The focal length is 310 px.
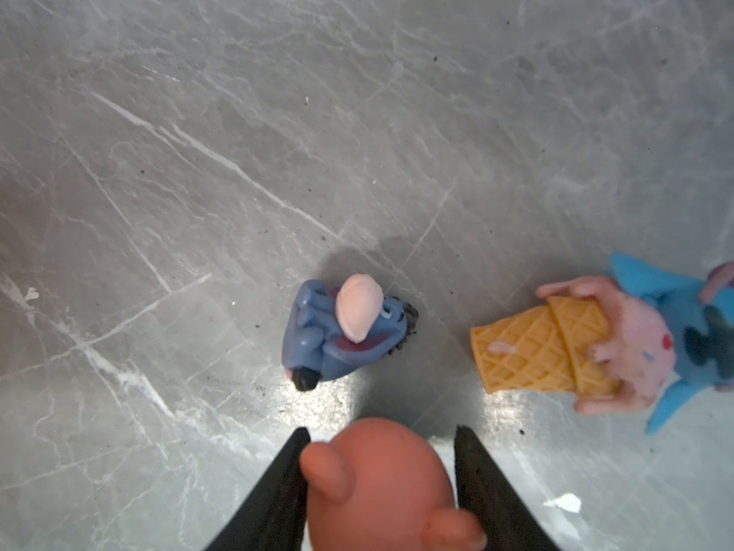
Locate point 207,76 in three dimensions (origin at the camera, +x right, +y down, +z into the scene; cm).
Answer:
(-6.6, -7.8, 13.0)

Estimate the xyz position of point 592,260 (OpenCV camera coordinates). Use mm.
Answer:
(84, -5, 110)

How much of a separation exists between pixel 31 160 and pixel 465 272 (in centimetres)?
19.9

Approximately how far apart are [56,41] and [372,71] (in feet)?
0.465

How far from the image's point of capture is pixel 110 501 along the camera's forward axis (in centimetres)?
15.6

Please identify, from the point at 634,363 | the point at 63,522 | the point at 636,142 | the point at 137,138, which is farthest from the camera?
the point at 63,522

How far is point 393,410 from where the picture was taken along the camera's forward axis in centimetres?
12.8

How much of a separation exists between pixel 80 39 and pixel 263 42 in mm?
84

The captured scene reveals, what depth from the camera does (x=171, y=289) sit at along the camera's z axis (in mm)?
141

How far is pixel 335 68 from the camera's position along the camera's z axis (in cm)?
12.0

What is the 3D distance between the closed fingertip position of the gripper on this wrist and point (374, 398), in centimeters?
3.4

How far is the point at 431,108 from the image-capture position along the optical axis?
11.6cm

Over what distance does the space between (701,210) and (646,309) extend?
56mm

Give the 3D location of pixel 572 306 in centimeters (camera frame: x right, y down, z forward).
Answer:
(6.3, 0.9, 9.1)

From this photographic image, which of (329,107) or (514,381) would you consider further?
(329,107)

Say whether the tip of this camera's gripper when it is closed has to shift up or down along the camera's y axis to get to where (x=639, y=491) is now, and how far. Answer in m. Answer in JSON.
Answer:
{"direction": "down", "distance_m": 0.029}

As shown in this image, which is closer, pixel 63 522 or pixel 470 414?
pixel 470 414

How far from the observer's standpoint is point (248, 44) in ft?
0.412

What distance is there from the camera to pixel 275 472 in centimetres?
7.6

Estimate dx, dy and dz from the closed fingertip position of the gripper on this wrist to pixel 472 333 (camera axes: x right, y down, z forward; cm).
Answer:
(3.3, -2.9, 1.2)

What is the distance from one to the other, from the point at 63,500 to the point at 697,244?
0.293 metres

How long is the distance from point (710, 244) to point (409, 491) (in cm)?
13.0

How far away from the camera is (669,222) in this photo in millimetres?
105

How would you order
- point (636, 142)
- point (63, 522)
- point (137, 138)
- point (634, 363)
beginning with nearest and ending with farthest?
point (634, 363) < point (636, 142) < point (137, 138) < point (63, 522)

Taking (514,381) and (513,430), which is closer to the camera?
(514,381)

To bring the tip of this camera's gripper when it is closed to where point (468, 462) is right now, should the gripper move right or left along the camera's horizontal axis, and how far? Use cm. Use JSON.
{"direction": "right", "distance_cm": 2.2}

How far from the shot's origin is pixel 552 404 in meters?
0.117
